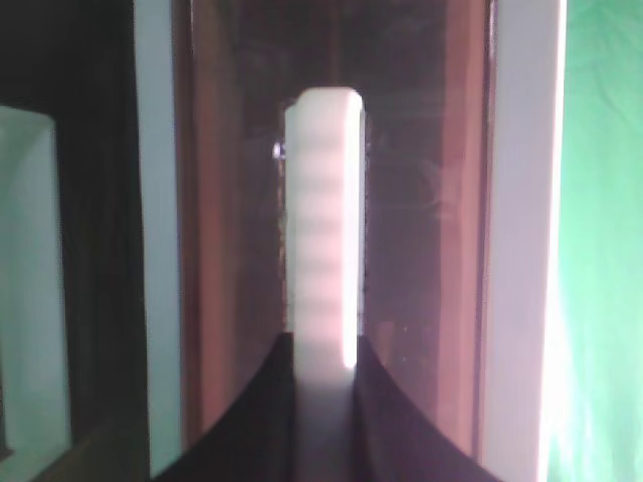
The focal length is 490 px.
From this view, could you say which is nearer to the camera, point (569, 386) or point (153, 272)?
point (153, 272)

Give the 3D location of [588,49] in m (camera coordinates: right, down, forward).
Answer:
(0.153, -0.100, 0.287)

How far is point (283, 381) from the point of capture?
0.091 m

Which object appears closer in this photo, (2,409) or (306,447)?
(306,447)

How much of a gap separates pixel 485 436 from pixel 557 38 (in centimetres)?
9.1

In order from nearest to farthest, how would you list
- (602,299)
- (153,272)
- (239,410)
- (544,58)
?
(239,410)
(544,58)
(153,272)
(602,299)

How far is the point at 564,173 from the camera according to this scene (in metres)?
0.296

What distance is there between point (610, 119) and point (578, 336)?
0.428 ft

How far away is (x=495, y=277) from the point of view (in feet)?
0.375

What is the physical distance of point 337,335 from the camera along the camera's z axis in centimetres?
9.2

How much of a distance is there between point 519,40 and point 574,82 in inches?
8.28

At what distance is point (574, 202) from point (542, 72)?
213 mm

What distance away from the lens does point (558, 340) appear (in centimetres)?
30.5

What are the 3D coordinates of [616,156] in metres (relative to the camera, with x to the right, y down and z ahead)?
(0.171, -0.039, 0.290)

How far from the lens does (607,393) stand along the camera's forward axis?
30.1 centimetres

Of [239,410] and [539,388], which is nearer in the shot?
[239,410]

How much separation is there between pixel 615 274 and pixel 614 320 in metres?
0.028

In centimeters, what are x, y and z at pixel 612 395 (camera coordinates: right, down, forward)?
(17.5, 10.4, 30.1)

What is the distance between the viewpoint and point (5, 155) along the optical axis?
0.132 meters

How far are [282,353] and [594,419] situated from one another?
28.2 cm

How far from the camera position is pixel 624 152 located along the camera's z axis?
28.9cm

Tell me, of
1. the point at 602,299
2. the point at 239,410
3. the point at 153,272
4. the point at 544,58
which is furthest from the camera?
the point at 602,299

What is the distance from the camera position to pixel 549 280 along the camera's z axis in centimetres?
11.2
